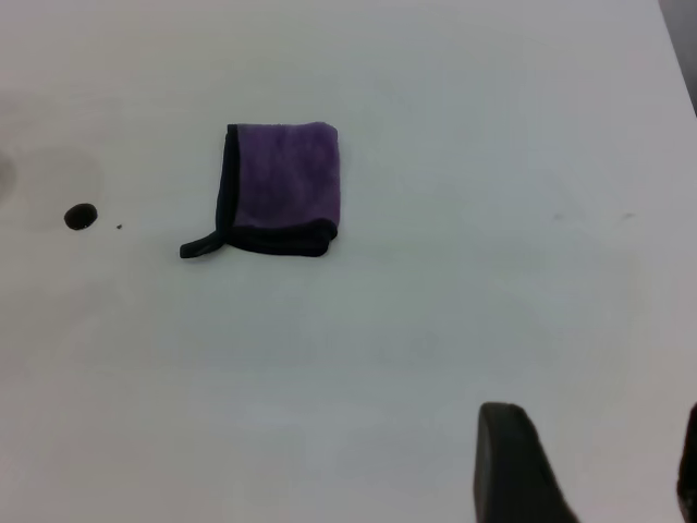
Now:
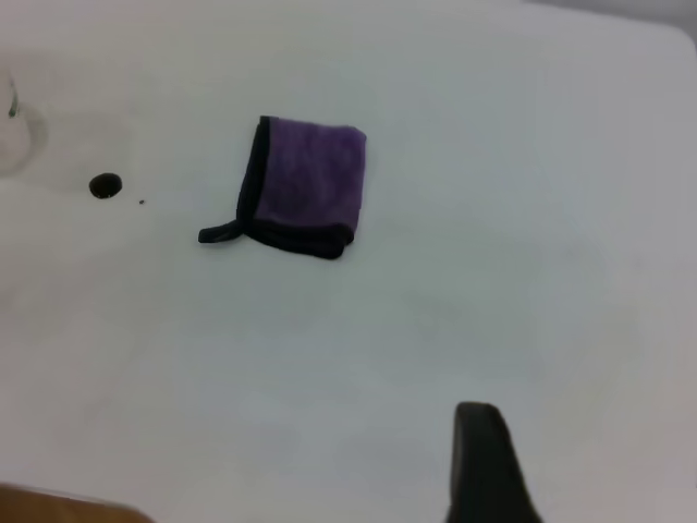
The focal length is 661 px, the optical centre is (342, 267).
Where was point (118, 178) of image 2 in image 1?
[92, 207]
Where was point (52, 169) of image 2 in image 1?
[24, 207]
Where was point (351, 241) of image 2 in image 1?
[335, 236]
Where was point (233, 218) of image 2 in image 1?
[213, 230]
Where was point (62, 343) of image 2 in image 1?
[53, 379]
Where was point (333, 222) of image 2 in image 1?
[314, 218]
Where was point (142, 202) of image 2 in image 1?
[119, 226]
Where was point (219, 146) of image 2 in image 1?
[190, 162]
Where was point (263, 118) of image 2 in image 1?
[230, 126]
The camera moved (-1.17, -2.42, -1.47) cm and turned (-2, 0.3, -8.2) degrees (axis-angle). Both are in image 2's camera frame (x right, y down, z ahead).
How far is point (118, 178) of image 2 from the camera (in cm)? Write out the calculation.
Same point in image 1: (92, 207)
Lens distortion: small
With the camera's turn undone = (92, 207) rotated by (2, -0.3, 8.2) degrees = (100, 148)
Parallax in y = 148 - 178 = -30 px
Pixels from centre = 148 - 267 = -119 px
Depth = (focal length * move down - pixels from centre * move ahead) / parallax = (661 * (-2.42) - (-119) * (-1.47)) / (-30) = (-1599.62 - 174.93) / (-30) = -1774.55 / (-30) = 59.2 cm
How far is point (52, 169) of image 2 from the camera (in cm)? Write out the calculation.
Same point in image 1: (24, 207)
Lens distortion: small
With the camera's turn undone = (24, 207) rotated by (2, -0.3, 8.2) degrees = (32, 138)
Parallax in y = 138 - 169 = -31 px
Pixels from centre = 138 - 267 = -129 px
Depth = (focal length * move down - pixels from centre * move ahead) / parallax = (661 * (-2.42) - (-129) * (-1.47)) / (-31) = (-1599.62 - 189.63) / (-31) = -1789.25 / (-31) = 57.7 cm
